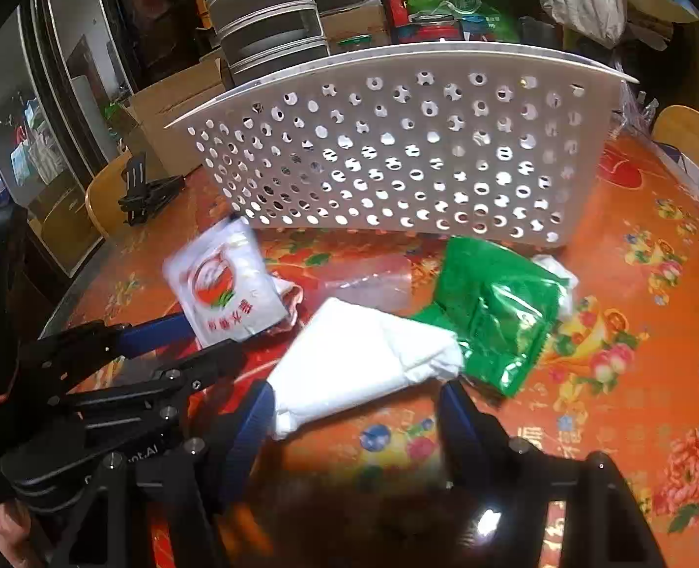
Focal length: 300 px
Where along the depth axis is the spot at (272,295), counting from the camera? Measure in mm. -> Depth: 149 mm.
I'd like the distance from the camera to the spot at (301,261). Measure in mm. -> It's about 222 mm away.
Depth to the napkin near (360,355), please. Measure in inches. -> Roughly 4.9 in.
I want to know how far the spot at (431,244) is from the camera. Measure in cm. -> The depth is 20.0 cm.
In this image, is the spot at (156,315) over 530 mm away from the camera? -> nope
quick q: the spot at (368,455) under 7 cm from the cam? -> nope
